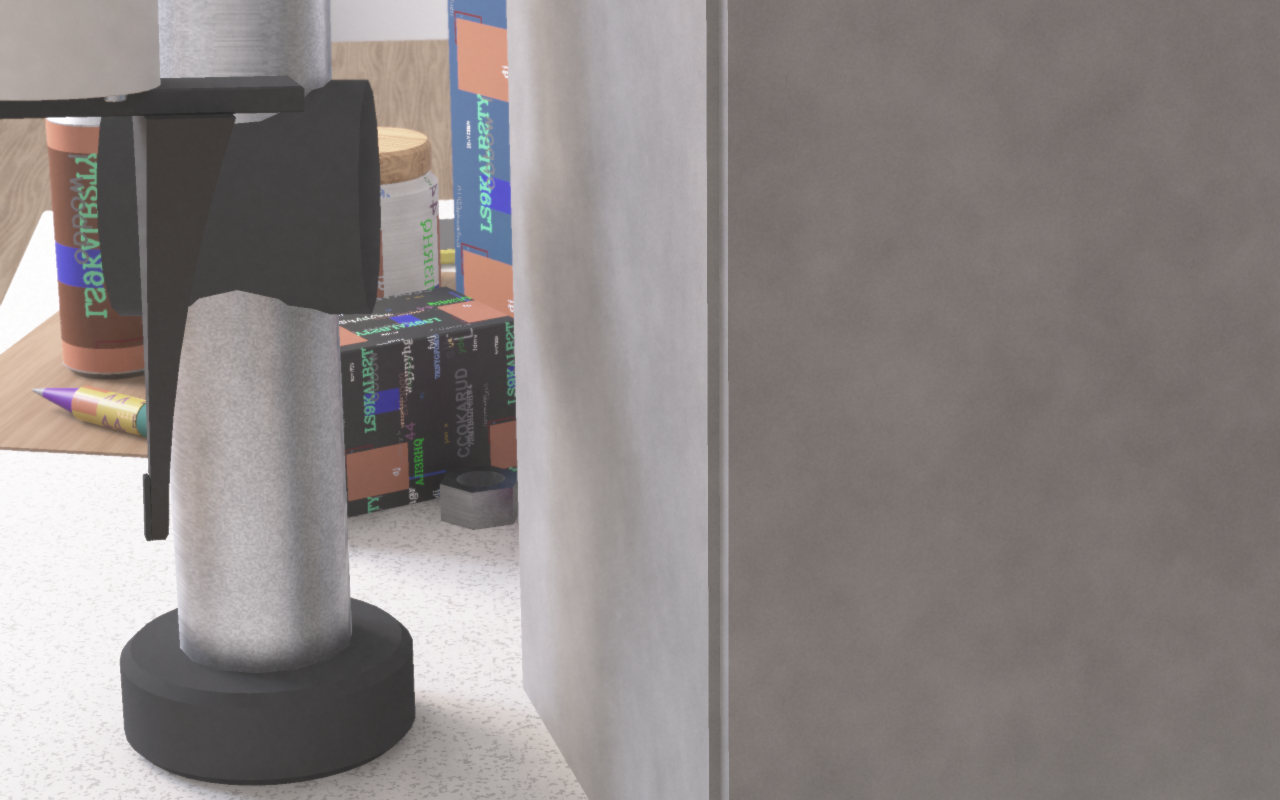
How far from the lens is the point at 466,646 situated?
1185 mm

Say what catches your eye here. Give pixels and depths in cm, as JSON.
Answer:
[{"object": "marker", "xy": [100, 407], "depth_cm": 143.3}]

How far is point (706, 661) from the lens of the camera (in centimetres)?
88.4

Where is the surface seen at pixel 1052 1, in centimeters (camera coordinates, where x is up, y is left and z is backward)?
(11.0, -11.4, -84.0)

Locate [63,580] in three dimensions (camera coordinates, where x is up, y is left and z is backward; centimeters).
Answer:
(-7.4, 23.7, -125.7)

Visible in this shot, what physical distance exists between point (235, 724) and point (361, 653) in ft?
0.186

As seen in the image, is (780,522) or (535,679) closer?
(780,522)

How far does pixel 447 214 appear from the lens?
1.829 m

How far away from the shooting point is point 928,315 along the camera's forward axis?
0.858 metres

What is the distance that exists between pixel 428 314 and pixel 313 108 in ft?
1.091

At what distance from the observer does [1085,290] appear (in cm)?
86.9

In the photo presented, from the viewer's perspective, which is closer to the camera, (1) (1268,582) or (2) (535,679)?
(1) (1268,582)

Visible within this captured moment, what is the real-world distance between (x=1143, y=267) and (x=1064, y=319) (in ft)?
0.090

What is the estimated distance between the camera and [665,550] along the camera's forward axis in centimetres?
91.9

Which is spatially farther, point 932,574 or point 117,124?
point 117,124

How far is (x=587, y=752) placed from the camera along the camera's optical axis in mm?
1048

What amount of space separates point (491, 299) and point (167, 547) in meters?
0.335

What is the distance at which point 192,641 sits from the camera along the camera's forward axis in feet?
3.544
